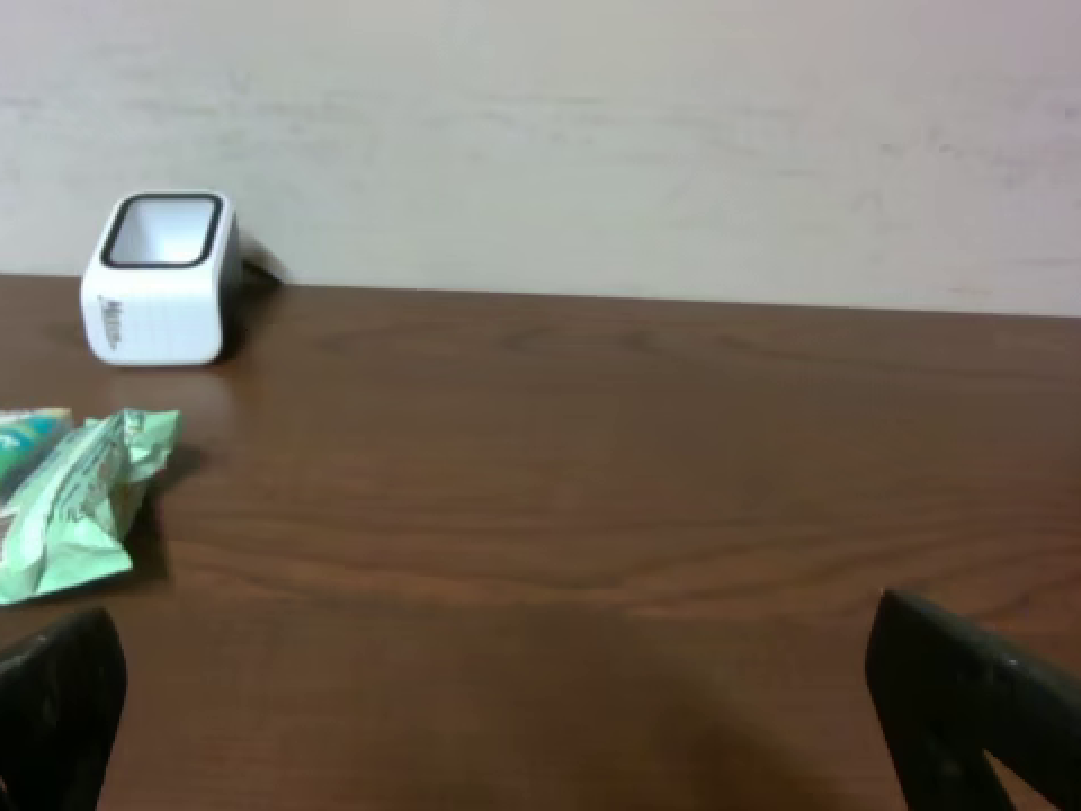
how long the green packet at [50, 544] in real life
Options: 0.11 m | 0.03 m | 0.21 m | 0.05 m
0.11 m
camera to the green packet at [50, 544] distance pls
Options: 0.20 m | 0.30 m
0.30 m
